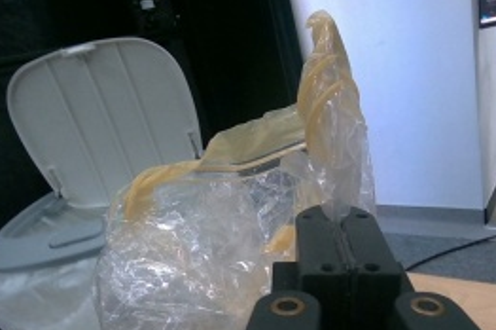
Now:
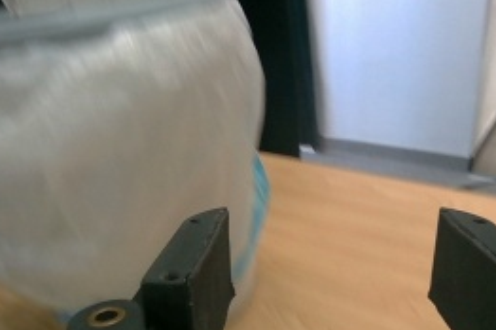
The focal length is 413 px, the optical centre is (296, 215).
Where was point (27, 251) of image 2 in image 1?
out of view
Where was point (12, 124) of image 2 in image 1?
[67, 316]
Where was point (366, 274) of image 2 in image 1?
out of view
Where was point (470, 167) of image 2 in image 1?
[486, 218]
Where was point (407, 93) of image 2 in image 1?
[414, 156]
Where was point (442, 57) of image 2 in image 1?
[441, 120]
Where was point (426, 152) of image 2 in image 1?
[441, 208]
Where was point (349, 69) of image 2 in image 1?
hidden
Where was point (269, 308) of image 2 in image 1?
out of view
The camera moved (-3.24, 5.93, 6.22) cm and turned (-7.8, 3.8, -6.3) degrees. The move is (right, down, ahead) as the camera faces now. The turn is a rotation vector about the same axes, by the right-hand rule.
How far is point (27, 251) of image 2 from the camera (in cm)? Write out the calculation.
Match in image 1: out of view, so can't triangulate
Estimated depth ≈ 25.2 cm
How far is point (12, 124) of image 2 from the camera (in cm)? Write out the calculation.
Match in image 1: (67, 316)
Lens distortion: small
With the camera's turn undone = (67, 316) rotated by (7.8, -3.8, 6.3) degrees = (28, 233)
Parallax in y = 233 - 124 = 109 px
Pixels from centre = 233 - 215 = 18 px
Depth = (focal length * move down - pixels from centre * move ahead) / parallax = (413 * 5.93 - 18 * 6.22) / 109 = (2449.09 - 111.96) / 109 = 2337.13 / 109 = 21.4 cm
